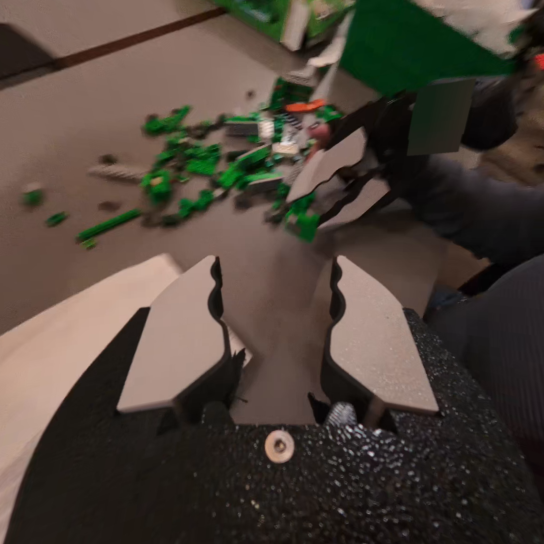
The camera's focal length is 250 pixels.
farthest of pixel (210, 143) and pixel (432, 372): pixel (210, 143)
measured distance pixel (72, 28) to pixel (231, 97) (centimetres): 25
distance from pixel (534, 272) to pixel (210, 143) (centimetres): 41
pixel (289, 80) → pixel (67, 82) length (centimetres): 31
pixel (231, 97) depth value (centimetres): 40
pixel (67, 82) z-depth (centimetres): 34
